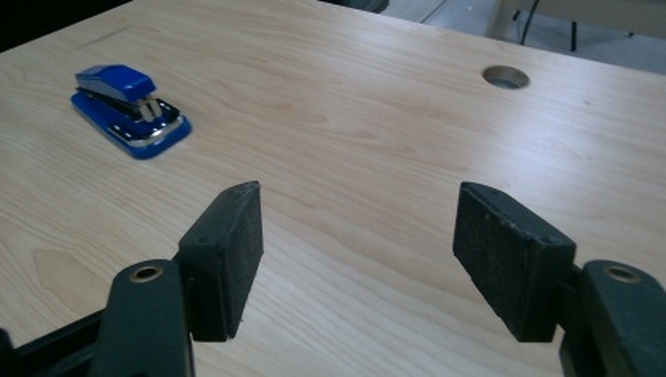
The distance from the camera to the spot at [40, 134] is 31.7 cm.
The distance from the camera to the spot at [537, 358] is 18.3 cm.
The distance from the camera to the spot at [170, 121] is 30.3 cm.
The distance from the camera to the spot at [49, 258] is 22.9 cm.
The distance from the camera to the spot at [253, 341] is 19.2 cm.
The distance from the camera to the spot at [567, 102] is 33.6 cm.
